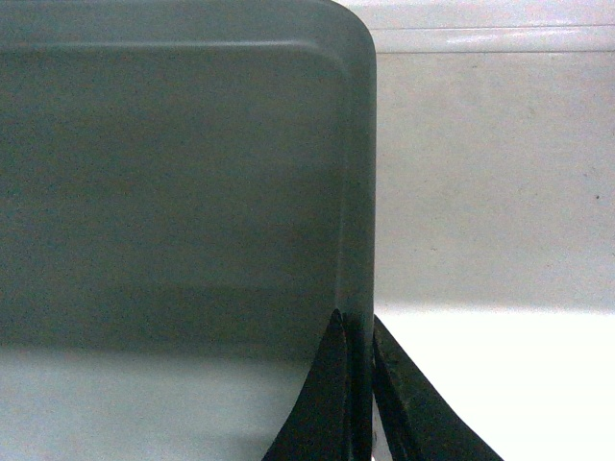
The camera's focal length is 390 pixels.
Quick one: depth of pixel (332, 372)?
3.0 inches or so.
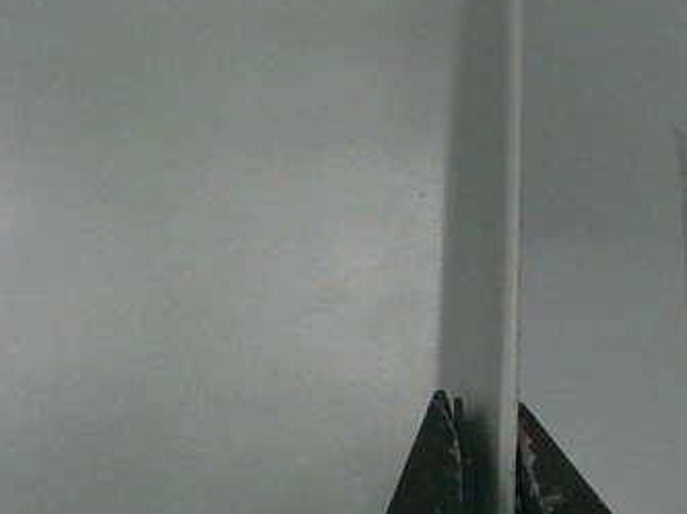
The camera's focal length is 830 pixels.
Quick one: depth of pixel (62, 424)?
4.3 inches or so.
